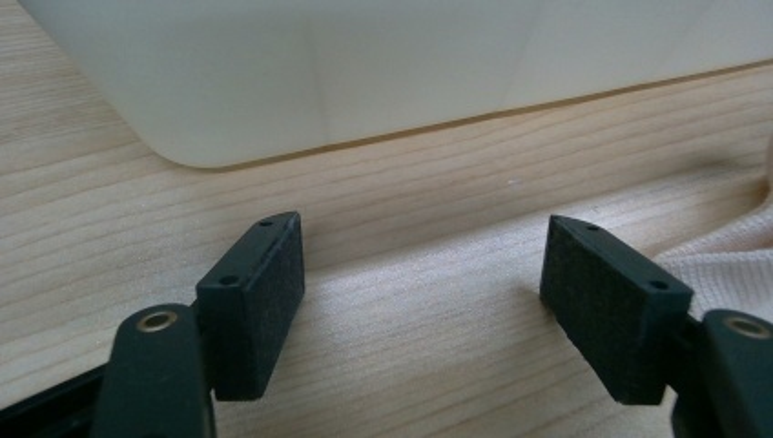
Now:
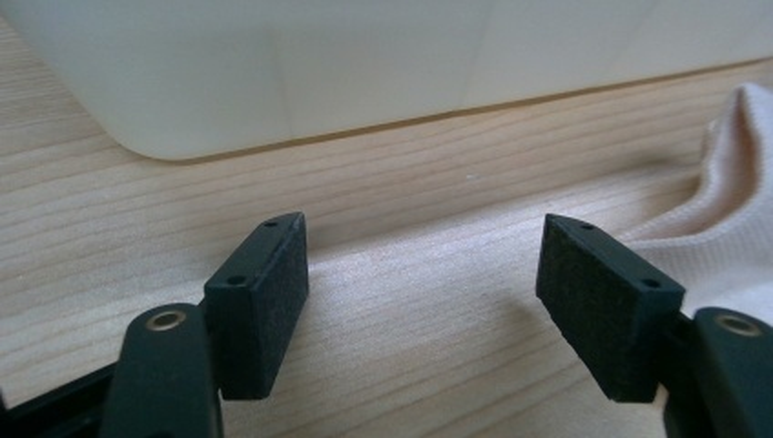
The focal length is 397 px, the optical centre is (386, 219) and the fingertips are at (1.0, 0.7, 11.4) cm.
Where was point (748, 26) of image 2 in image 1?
out of view
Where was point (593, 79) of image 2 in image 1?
[642, 75]
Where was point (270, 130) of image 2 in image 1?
[305, 136]
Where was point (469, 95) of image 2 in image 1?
[510, 96]
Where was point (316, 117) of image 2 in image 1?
[352, 122]
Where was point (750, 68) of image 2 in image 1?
out of view
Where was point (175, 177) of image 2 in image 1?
[210, 185]
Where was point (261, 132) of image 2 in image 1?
[296, 138]
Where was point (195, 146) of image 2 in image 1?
[230, 154]
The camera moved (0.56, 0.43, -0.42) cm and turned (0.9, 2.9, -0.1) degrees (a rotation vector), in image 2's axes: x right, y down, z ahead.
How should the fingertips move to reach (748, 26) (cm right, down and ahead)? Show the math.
Match in image 1: out of view, so can't triangulate
Depth ~ 14.6 cm
Right of the camera = (x - centre x) * depth / focal length = (748 - 386) * 14.6 / 397 = 13.3 cm
Down from the camera = (y - centre y) * depth / focal length = (26 - 219) * 14.6 / 397 = -7.1 cm
Offset = (right, down, depth) - fingertips = (13.3, -7.1, 14.6) - (1.0, 0.7, 11.4) = (12.3, -7.8, 3.2) cm
Is that point where the fingertips would close? no
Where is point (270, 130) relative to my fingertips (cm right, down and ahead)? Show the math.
Match in image 1: (305, 136)
Lens distortion: small
Corrected for the turn = (305, 136) rotated by (-0.9, -2.9, 0.1) degrees = (284, 141)
Disparity in x = 284 - 270 = 14 px
Pixels from centre = 284 - 386 = -102 px
Depth = (focal length * move right - pixels from centre * move ahead) / disparity = (397 * 0.56 - (-102) * (-0.42)) / 14 = (222.32 - 42.84) / 14 = 179.48 / 14 = 12.8 cm
Right of the camera = (x - centre x) * depth / focal length = (270 - 386) * 12.8 / 397 = -3.7 cm
Down from the camera = (y - centre y) * depth / focal length = (130 - 219) * 12.8 / 397 = -2.9 cm
Offset = (right, down, depth) - fingertips = (-3.7, -2.9, 12.8) - (1.0, 0.7, 11.4) = (-4.7, -3.6, 1.4) cm
Is that point where the fingertips would close? no
